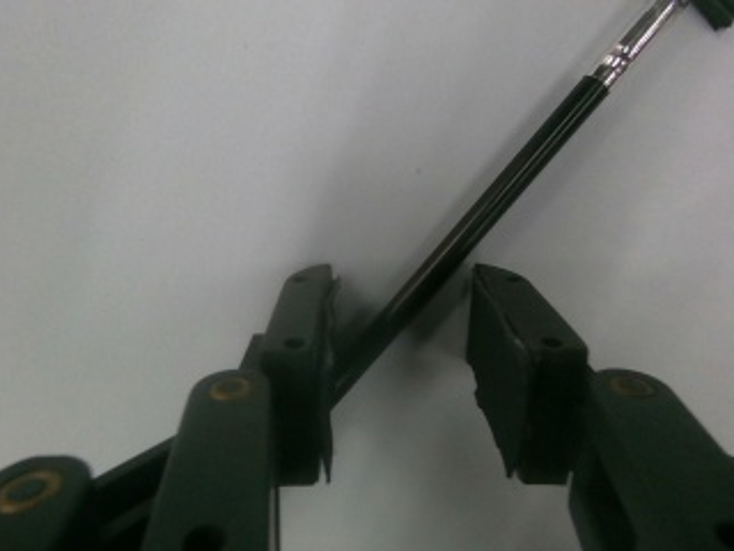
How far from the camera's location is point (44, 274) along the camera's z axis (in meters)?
0.102

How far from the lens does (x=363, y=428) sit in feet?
0.363

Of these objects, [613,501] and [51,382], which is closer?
[613,501]

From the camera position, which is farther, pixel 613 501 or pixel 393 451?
pixel 393 451

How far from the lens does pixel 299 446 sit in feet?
0.232

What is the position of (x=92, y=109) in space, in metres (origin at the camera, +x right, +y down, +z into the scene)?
(-0.055, -0.033, 0.098)

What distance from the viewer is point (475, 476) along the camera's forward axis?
114mm

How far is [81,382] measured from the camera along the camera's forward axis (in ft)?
0.348

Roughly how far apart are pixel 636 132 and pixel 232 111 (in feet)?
0.270

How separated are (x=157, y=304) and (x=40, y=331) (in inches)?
1.02

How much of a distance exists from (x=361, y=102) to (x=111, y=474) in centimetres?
7.7

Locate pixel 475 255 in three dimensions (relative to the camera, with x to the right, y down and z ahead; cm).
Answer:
(2.3, -0.4, 10.6)

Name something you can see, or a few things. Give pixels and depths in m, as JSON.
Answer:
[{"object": "thin black-handled brush", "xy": [524, 173], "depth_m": 0.102}]

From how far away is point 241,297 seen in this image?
0.105 metres

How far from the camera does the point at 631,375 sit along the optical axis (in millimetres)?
68

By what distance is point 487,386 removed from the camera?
0.274ft

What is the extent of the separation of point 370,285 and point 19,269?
74 mm
